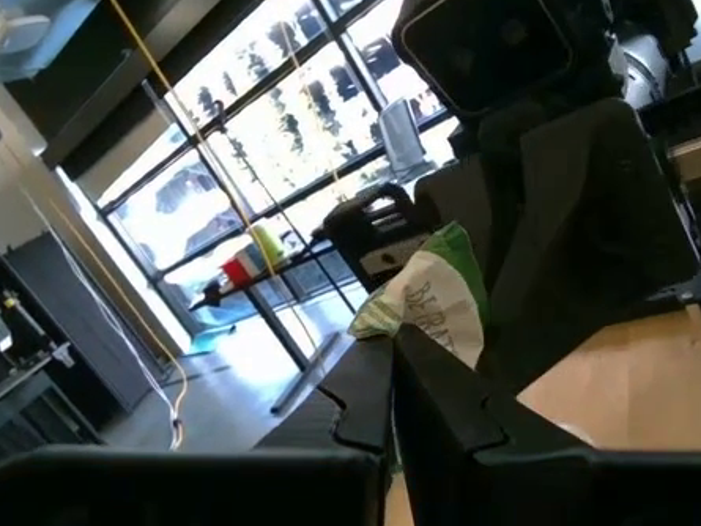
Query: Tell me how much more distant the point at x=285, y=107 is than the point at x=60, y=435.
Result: 0.61 meters
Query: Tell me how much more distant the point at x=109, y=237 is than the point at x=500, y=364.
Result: 4.82 meters
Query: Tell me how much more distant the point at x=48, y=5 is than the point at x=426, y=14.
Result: 3.12 meters
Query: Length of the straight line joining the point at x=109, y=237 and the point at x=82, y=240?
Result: 0.25 meters
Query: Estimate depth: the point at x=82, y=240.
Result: 4.79 meters
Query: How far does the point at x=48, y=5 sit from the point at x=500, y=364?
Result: 4.14 meters
